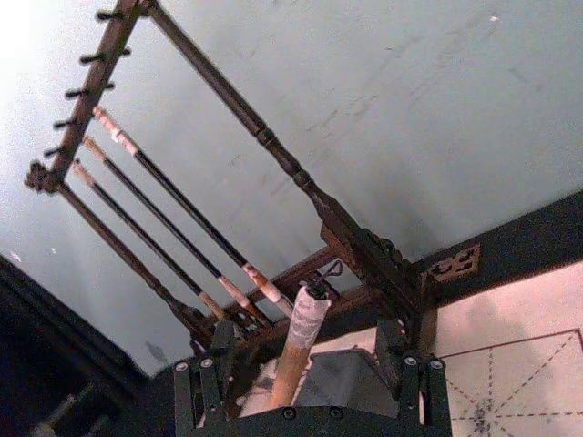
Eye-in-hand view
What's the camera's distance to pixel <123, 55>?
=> Roughly 292 mm.
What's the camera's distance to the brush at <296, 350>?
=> Roughly 170 mm.
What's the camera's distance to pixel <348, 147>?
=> Roughly 359 mm.
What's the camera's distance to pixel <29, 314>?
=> Roughly 858 mm.
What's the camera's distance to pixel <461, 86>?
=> Roughly 290 mm.
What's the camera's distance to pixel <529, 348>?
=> Roughly 213 mm.
